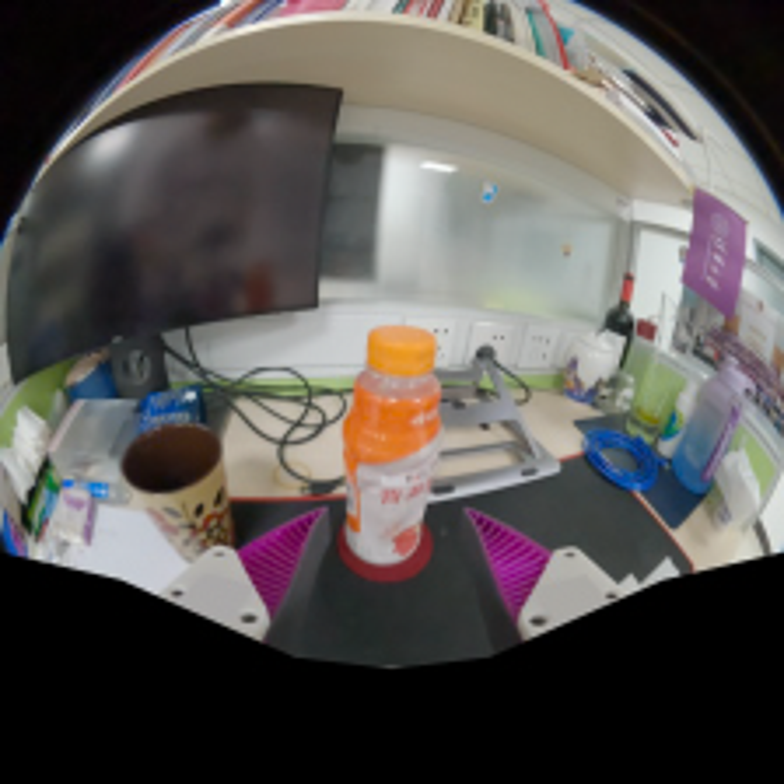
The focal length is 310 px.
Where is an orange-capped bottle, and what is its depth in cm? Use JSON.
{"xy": [393, 421], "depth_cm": 16.7}
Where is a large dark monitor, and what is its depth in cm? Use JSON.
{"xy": [201, 204], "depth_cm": 24.1}
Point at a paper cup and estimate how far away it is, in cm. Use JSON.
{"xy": [173, 470], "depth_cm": 21.4}
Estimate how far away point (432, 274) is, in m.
0.46
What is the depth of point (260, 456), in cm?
34.8
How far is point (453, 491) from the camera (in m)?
0.31
